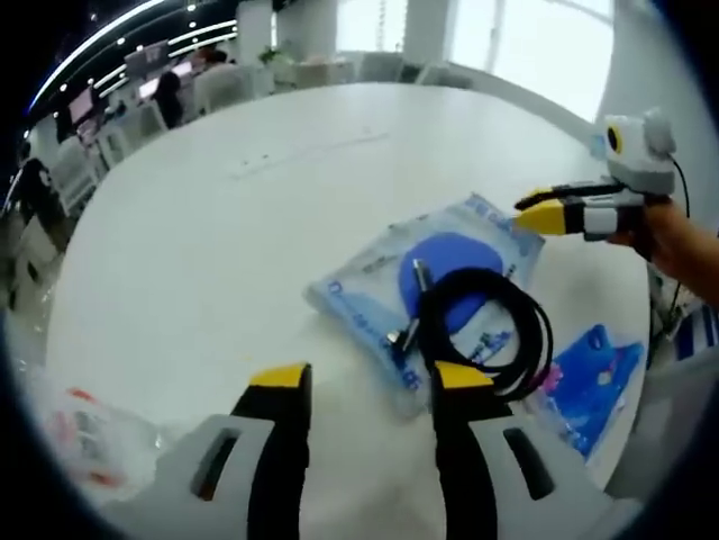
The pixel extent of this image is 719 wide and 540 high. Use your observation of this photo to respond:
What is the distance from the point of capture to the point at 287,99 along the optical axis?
61.1 centimetres

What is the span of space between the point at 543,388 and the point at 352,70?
2858 millimetres

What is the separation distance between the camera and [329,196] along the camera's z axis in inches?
10.09

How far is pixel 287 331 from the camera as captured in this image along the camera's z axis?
0.514 feet

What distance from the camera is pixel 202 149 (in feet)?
1.206

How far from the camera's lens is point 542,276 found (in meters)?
0.202

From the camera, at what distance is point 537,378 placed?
124 mm

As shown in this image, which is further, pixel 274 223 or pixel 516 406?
pixel 274 223

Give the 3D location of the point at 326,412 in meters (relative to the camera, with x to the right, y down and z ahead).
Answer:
(-0.026, 0.090, 0.124)

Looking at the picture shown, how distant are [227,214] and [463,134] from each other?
0.495 m

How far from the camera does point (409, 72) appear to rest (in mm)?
1783

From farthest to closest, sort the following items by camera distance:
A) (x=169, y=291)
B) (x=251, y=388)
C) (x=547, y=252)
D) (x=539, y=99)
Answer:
1. (x=539, y=99)
2. (x=547, y=252)
3. (x=169, y=291)
4. (x=251, y=388)

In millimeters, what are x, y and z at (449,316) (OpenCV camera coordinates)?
(58, 37, 160)

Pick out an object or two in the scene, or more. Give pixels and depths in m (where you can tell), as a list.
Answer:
- coiled black cable [489, 321]
- smaller blue packet [590, 377]
- white table [225, 248]: 0.201 m
- flat blue-and-white packet [371, 287]: 0.169 m

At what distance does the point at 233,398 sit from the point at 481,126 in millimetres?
750

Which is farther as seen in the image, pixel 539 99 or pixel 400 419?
pixel 539 99

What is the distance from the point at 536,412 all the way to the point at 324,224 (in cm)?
24.6

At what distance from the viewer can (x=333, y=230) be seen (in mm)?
222
